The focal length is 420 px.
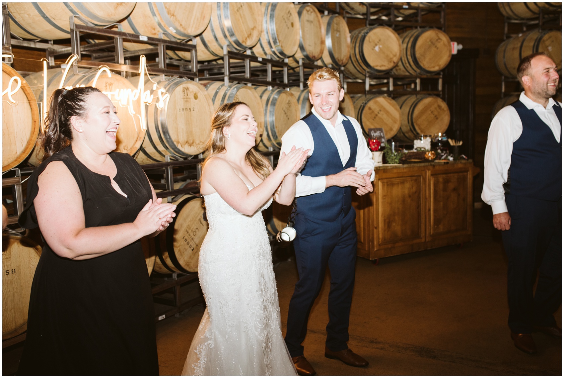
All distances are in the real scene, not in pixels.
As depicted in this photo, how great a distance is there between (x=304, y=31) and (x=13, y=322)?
373 centimetres

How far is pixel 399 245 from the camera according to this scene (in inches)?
187

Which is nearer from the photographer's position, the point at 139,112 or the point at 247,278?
the point at 247,278

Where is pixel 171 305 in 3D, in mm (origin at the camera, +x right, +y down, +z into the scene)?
(-908, 952, 3465)

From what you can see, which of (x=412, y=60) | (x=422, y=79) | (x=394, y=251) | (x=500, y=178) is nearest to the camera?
(x=500, y=178)

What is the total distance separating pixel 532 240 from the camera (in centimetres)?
264

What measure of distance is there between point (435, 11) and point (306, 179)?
5553mm

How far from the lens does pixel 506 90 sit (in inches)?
302

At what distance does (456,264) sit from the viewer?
460 centimetres

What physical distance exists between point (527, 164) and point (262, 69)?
9.98 ft

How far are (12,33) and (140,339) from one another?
2213 millimetres

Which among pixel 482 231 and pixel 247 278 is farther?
pixel 482 231

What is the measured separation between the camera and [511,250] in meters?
2.73

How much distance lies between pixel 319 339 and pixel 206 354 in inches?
47.2

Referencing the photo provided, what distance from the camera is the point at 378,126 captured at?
559cm

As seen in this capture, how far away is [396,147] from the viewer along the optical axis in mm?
6145

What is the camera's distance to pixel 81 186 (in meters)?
1.54

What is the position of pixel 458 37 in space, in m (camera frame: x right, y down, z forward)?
(3.02, -2.59, 7.24)

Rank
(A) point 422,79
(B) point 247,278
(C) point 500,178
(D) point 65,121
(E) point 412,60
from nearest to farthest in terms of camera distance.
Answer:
(D) point 65,121 < (B) point 247,278 < (C) point 500,178 < (E) point 412,60 < (A) point 422,79

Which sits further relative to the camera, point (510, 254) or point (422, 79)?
point (422, 79)

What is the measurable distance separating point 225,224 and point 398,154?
3169 millimetres

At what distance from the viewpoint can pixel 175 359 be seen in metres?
2.77

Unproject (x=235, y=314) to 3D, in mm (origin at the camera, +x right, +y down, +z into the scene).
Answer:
(-218, 589, 1991)
